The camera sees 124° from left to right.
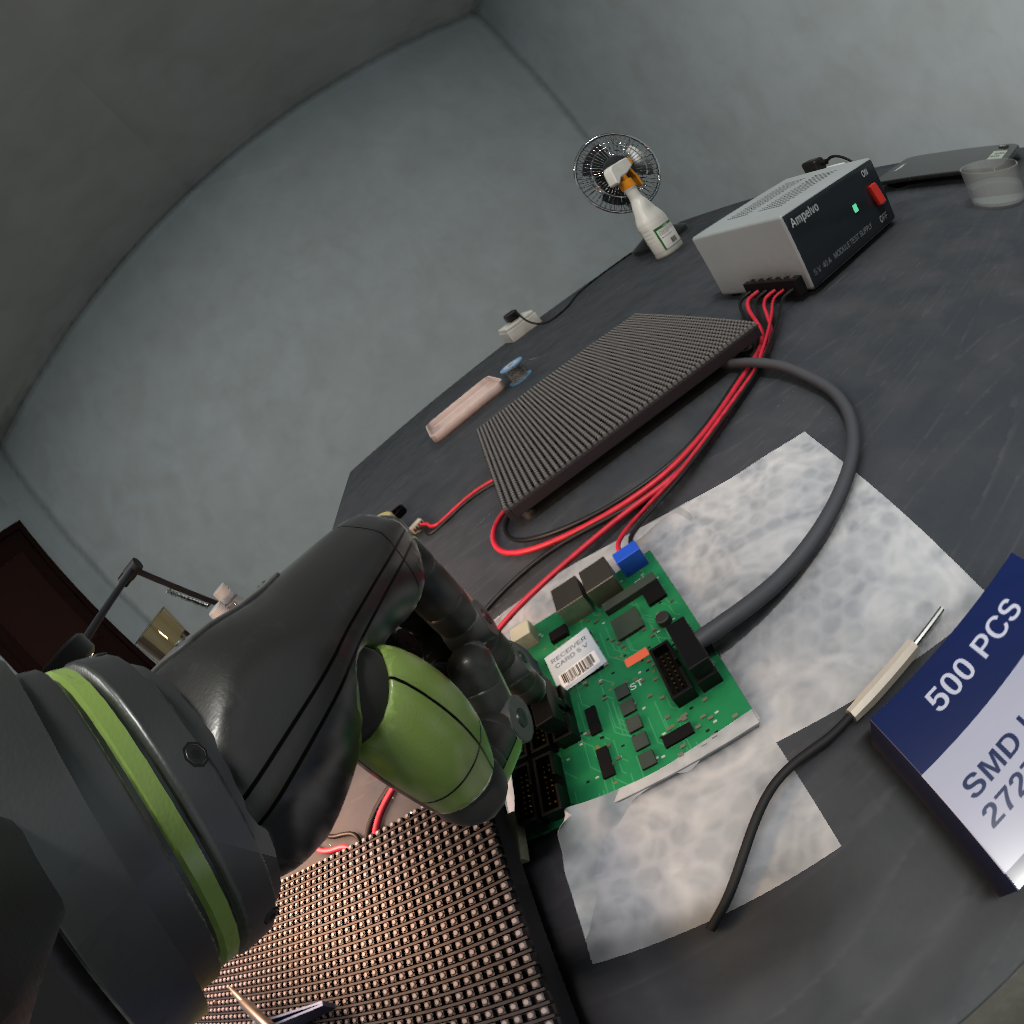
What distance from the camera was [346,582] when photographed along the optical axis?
0.10 meters

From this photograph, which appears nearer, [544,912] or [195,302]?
[544,912]

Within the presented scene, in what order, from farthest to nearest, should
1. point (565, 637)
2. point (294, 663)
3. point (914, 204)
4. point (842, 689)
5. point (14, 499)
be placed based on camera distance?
point (14, 499)
point (914, 204)
point (565, 637)
point (842, 689)
point (294, 663)

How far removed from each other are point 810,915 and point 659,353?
40.4cm

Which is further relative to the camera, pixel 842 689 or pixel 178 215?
pixel 178 215

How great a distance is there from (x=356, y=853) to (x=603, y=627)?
0.16 meters

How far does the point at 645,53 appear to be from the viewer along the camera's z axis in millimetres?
1530

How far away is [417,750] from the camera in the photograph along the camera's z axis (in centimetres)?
9.0

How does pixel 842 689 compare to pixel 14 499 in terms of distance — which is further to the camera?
pixel 14 499

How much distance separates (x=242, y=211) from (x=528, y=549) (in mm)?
3108

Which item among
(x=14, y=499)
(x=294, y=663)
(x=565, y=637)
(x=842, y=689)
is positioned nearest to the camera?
(x=294, y=663)

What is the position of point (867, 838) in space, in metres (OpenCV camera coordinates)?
(0.101, 0.093, 0.085)

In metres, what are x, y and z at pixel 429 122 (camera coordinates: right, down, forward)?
(-0.520, -2.456, 2.257)

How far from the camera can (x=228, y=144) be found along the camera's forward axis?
187.9 cm

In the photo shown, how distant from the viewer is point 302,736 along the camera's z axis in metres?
0.07

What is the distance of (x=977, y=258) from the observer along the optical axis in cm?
20.6

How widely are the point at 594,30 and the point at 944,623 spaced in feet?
9.96

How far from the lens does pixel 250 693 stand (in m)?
0.07

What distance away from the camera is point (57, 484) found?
7.577 feet

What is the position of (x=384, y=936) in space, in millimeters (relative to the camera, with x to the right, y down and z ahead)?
(-49, 164, 126)

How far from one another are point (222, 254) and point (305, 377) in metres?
1.00

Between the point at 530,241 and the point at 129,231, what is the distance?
2561mm

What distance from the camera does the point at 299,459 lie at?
9.129ft
